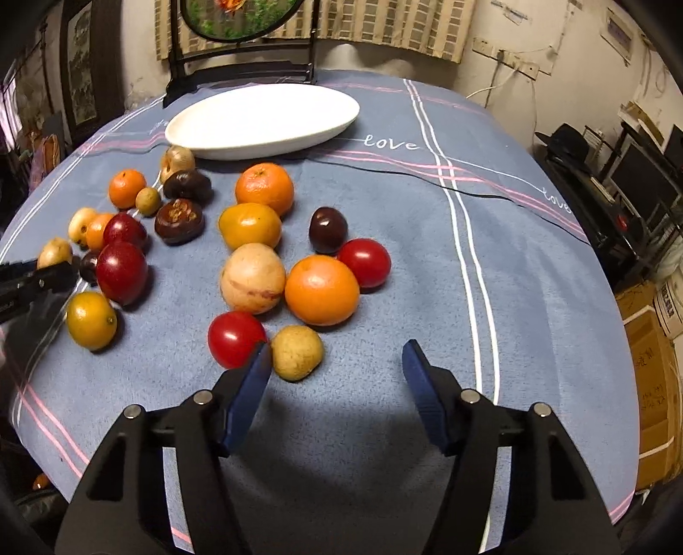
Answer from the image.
Which way should the gripper drift, right or left, to bump into the red fruit at column 233, row 336?

left

For someone behind the camera facing the same way, is the red fruit at column 233, row 336 on their left-hand side?

yes

